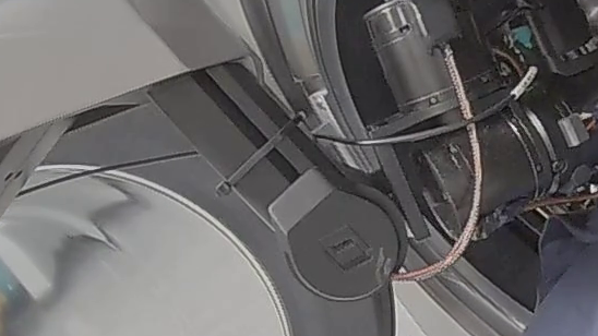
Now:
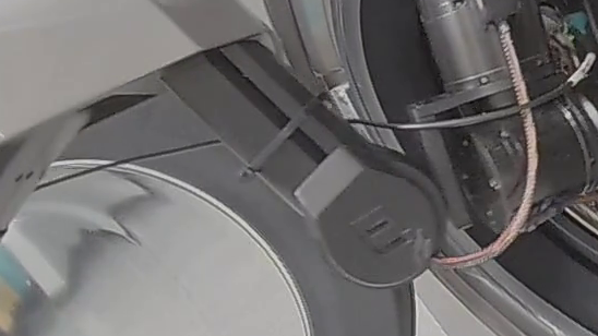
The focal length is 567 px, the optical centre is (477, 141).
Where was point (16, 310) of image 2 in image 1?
[3, 312]
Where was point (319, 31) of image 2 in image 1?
[297, 36]
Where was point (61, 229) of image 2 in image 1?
[46, 233]
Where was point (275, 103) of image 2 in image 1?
[253, 122]
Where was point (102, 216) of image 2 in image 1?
[84, 222]
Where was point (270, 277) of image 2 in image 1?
[249, 281]
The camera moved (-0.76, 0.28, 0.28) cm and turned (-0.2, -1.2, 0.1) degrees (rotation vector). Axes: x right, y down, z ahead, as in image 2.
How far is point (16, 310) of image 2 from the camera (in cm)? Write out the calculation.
In image 1: (3, 312)
Lens distortion: too large to triangulate
Depth by eye ≈ 32.9 cm
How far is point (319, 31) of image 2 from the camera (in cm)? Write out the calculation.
In image 1: (297, 36)
Lens distortion: small
Without the rotation = (297, 36) rotated by (0.2, 1.2, -0.1) degrees = (310, 35)
Disparity in x = 310 - 319 = -9 px, too small to triangulate
Depth by eye ≈ 34.7 cm
